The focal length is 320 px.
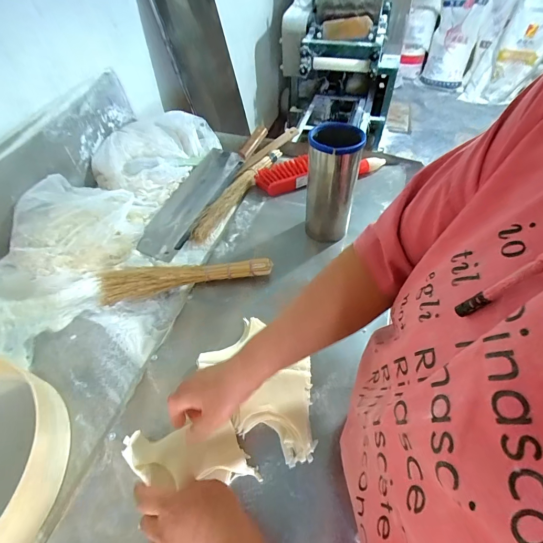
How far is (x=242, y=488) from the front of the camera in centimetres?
39.9

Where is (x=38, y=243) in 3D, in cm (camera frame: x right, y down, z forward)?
(-44.2, -5.3, 61.4)

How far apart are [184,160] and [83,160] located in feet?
0.775

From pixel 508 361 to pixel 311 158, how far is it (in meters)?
0.462

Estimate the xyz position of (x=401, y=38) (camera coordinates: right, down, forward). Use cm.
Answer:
(67.0, -120.1, 166.8)

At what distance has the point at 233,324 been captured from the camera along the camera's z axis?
1.749ft

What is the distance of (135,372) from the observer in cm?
51.8

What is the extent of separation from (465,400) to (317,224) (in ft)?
1.597

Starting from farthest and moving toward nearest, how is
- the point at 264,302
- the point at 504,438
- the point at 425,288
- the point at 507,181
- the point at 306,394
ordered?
the point at 264,302, the point at 306,394, the point at 425,288, the point at 507,181, the point at 504,438

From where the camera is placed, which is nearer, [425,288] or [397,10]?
[425,288]

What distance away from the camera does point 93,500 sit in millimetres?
396

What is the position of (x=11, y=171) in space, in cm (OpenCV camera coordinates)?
(-49.7, -19.1, 61.9)

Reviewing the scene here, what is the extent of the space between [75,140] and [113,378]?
0.569 meters

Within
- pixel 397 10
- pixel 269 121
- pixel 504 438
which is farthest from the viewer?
pixel 269 121

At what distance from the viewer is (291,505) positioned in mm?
387

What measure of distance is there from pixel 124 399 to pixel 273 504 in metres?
0.263

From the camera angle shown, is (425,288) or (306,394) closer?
(425,288)

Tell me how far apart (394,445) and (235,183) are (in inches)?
25.04

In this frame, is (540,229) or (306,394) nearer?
(540,229)

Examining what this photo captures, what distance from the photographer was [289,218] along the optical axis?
0.694 metres

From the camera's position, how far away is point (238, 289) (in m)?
0.578

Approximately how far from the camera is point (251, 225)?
68.7 centimetres

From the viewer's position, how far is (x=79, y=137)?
762 mm
